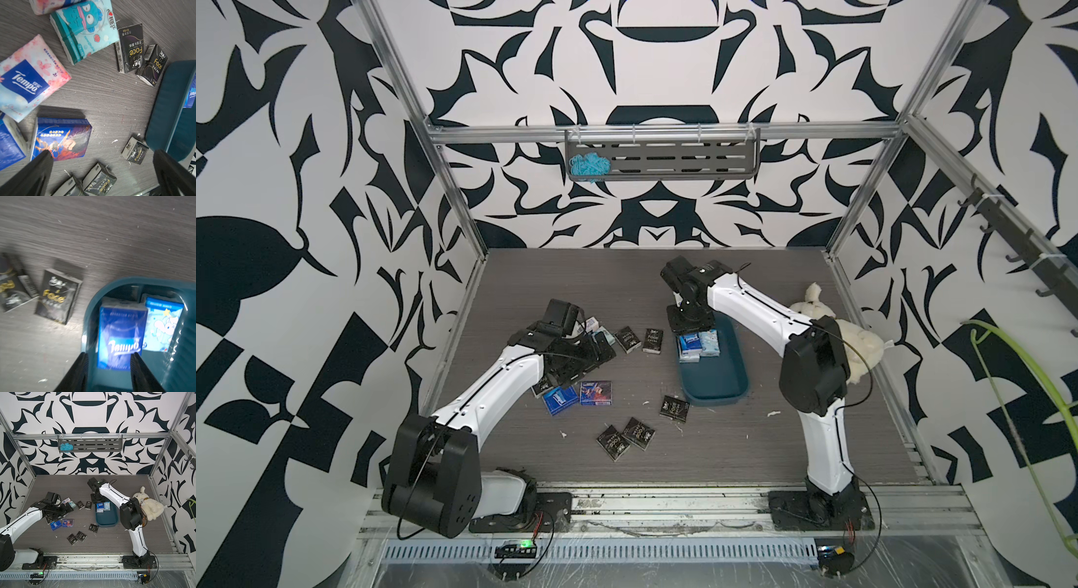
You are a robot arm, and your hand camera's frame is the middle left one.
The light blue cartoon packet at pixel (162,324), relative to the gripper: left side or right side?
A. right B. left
A.
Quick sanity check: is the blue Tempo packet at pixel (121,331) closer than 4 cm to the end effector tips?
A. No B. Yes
B.
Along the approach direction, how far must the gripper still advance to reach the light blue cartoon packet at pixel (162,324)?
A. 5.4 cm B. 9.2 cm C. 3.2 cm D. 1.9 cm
A.
